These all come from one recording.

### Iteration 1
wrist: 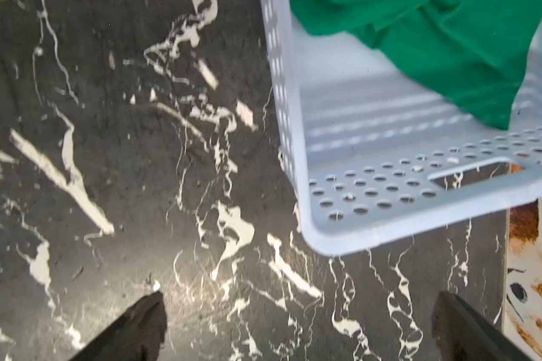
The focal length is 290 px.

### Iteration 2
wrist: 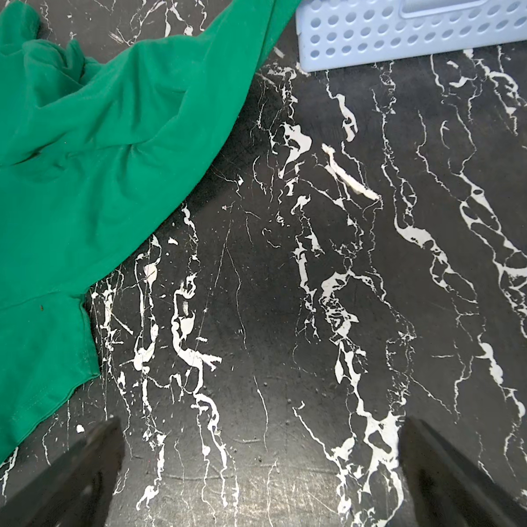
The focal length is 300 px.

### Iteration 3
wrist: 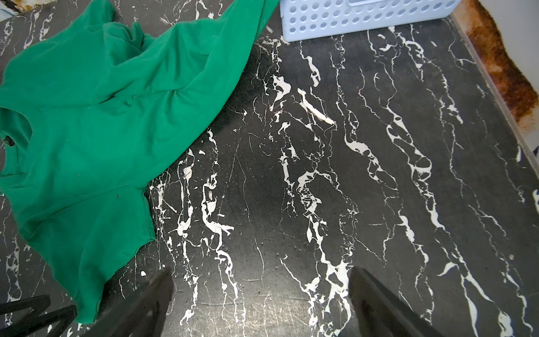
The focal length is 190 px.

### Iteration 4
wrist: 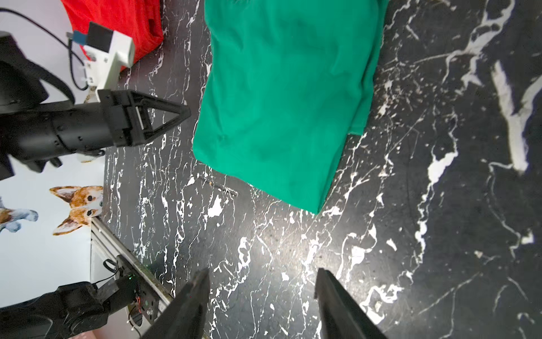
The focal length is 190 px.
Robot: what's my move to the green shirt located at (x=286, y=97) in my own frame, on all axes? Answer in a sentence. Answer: Go 2.6 cm right, 6.2 cm up and 17.2 cm forward.
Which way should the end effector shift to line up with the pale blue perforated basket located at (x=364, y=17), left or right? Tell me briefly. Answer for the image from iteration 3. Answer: right
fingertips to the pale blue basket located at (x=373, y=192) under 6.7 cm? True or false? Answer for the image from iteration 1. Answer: false
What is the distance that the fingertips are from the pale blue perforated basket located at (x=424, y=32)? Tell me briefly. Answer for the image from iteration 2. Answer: Approximately 33.6 cm.
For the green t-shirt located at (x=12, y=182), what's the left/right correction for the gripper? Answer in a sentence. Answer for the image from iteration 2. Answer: That's 28.4 cm left.
